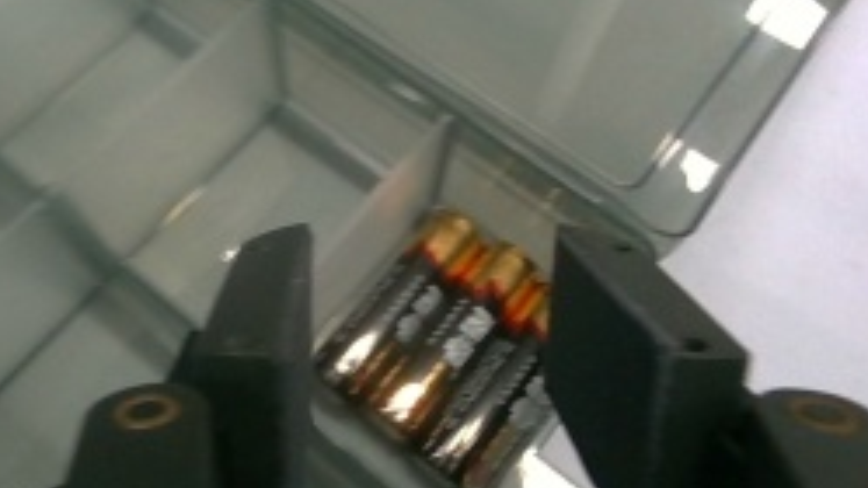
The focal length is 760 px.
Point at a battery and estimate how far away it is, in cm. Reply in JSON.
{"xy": [409, 388], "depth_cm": 15.9}
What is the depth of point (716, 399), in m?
0.071
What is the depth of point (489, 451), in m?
0.155
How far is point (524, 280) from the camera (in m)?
0.166
